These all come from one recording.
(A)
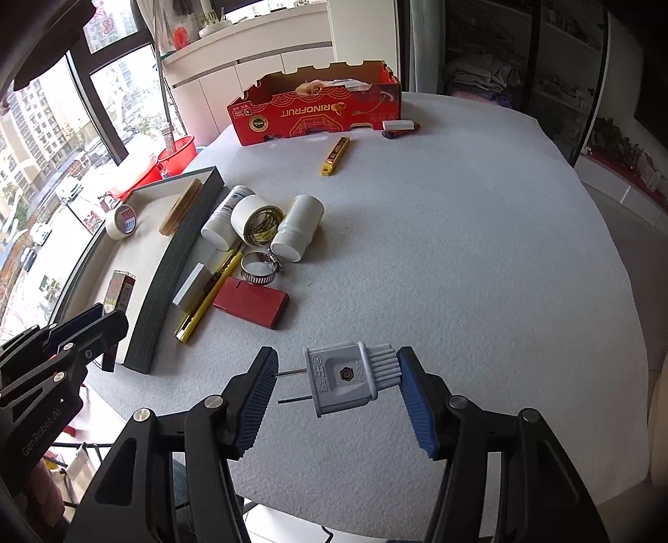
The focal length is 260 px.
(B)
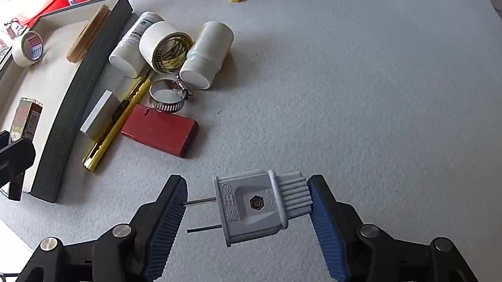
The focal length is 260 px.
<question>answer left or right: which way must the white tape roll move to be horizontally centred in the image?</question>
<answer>right</answer>
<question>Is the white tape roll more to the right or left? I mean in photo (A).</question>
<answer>left</answer>
